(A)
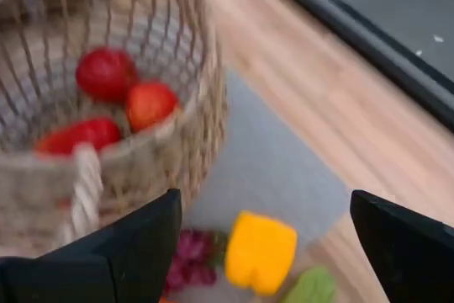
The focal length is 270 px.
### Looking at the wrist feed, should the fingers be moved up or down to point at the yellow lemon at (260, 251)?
Down.

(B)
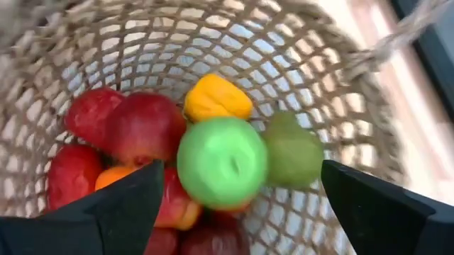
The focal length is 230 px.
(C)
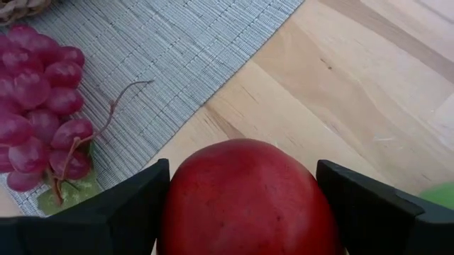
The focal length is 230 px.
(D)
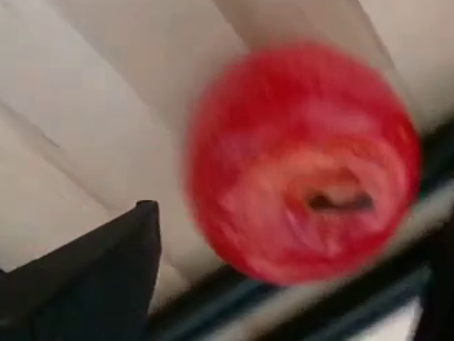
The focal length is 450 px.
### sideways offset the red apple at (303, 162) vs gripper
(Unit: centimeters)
Left 0.3 centimeters.

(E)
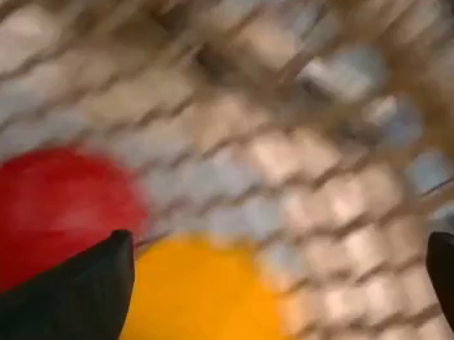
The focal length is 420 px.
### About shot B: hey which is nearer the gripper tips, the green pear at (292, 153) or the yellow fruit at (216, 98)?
The green pear.

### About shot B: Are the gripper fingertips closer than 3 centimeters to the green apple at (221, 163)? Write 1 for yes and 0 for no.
0

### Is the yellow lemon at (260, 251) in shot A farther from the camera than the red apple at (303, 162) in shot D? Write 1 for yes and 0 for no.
1

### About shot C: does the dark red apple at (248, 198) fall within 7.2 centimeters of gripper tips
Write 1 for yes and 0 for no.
1

